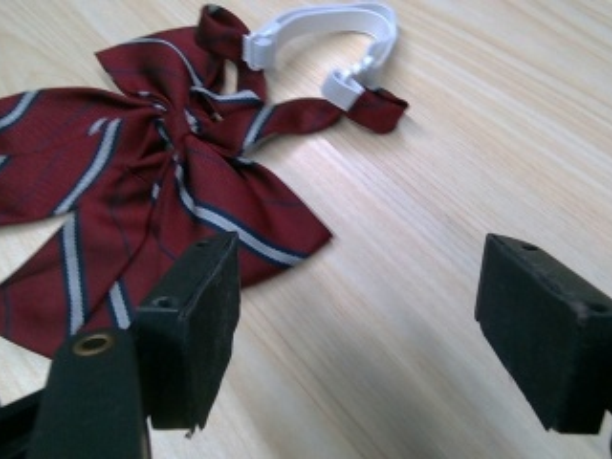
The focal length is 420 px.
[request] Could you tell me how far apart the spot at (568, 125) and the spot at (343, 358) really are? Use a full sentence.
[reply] Between the spot at (568, 125) and the spot at (343, 358), the distance is 121 millimetres.
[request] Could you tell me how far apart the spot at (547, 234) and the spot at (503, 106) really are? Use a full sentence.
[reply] Between the spot at (547, 234) and the spot at (503, 106), the distance is 55 millimetres.
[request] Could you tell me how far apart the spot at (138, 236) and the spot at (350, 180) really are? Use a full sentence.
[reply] Between the spot at (138, 236) and the spot at (350, 180), the distance is 79 millimetres.
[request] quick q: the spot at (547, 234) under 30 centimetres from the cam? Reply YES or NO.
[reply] YES
